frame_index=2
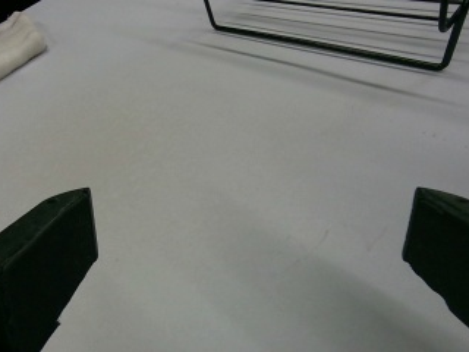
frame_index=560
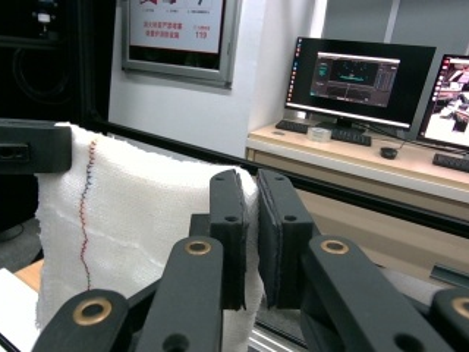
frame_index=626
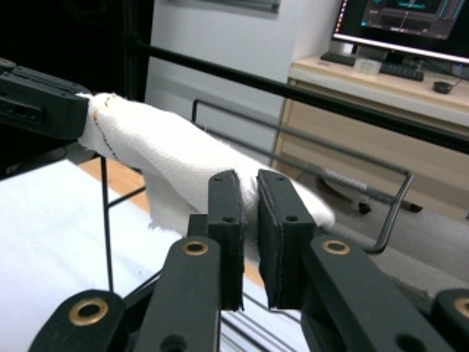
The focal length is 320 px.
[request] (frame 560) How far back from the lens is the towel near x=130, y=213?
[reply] Approximately 14.9cm.
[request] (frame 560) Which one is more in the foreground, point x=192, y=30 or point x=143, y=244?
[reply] Point x=143, y=244 sits closer.
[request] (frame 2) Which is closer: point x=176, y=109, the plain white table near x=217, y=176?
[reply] Should be the plain white table near x=217, y=176.
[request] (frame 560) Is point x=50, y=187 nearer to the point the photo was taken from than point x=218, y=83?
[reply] yes
